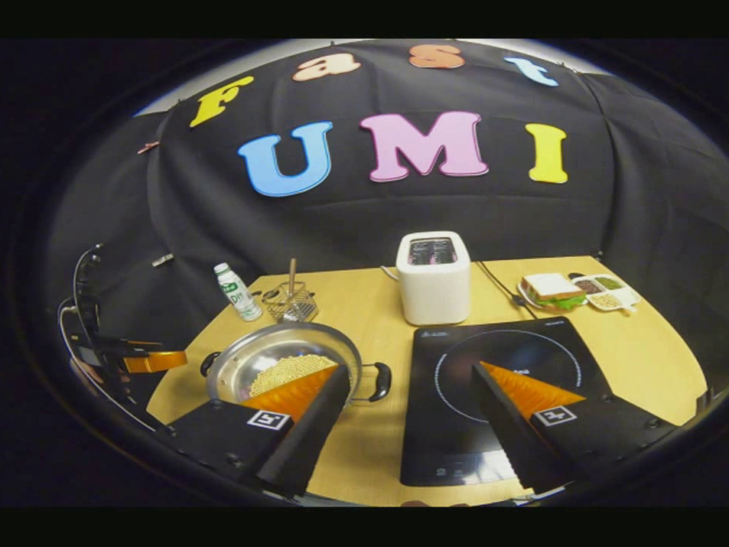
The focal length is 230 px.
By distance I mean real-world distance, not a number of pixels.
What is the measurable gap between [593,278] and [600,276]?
0.038 meters

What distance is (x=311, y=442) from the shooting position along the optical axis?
0.230ft

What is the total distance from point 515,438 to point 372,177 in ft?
2.586

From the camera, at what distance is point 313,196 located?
0.770 metres

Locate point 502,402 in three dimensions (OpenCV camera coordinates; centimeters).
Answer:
(6.1, 6.8, 7.6)

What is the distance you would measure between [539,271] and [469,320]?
327 mm

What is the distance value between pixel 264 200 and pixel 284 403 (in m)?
0.879

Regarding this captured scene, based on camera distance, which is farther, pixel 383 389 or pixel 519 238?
pixel 519 238

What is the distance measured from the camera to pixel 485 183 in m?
0.635

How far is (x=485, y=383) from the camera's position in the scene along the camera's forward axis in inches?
3.96

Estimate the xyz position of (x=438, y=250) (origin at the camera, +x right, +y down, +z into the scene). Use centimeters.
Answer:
(13.7, -5.0, 41.9)

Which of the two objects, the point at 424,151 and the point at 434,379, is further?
the point at 424,151

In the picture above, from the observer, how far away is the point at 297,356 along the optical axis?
36.4 cm

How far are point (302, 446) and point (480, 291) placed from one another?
1.675 feet

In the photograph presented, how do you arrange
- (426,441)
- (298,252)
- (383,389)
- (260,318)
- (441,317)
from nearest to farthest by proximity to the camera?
(426,441) → (383,389) → (441,317) → (260,318) → (298,252)

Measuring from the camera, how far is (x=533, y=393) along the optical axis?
7.5cm

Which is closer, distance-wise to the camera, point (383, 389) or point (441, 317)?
point (383, 389)

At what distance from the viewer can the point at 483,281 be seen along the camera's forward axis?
522 millimetres

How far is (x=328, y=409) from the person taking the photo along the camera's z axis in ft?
0.328

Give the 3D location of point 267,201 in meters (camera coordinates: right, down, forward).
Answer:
(-0.389, -0.318, 0.791)

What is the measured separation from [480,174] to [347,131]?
47.5 centimetres

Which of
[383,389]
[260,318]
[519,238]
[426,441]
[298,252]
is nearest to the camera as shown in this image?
[426,441]

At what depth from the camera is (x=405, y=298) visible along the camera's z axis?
0.401 metres
